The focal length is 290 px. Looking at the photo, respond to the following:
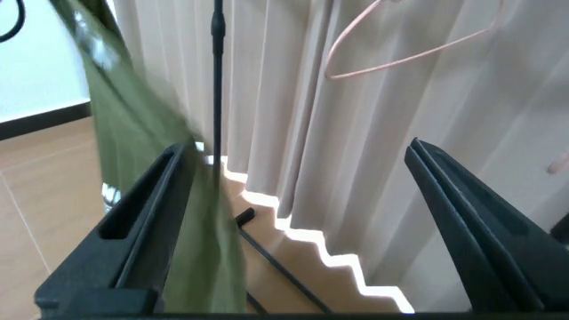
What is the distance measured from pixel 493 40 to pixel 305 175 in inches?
24.63

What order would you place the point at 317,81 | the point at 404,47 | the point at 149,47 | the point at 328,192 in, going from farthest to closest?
the point at 149,47
the point at 328,192
the point at 317,81
the point at 404,47

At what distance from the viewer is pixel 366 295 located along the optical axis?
0.976 m

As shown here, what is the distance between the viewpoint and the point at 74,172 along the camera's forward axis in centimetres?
132.2

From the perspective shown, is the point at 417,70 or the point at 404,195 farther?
the point at 404,195

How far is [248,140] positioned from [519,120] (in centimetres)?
84.8

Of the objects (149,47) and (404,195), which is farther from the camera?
(149,47)

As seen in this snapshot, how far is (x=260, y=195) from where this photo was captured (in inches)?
48.07

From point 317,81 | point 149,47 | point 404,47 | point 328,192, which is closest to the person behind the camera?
point 404,47

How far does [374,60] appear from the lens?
707 millimetres

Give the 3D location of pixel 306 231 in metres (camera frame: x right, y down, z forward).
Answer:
(0.087, 0.273, 1.146)

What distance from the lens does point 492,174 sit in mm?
651

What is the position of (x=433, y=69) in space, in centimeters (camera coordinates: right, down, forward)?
(32.8, -20.4, 63.5)

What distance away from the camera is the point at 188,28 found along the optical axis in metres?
1.021

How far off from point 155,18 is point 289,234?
0.994m

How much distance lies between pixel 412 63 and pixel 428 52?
40 mm

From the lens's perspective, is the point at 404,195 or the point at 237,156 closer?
the point at 404,195

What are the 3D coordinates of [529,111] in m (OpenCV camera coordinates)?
(0.477, -0.099, 0.560)

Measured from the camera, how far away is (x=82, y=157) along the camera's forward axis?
1.396 metres

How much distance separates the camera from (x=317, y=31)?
762 mm

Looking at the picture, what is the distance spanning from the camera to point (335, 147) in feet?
2.923

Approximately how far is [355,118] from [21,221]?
4.204 feet

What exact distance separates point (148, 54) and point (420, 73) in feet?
3.738
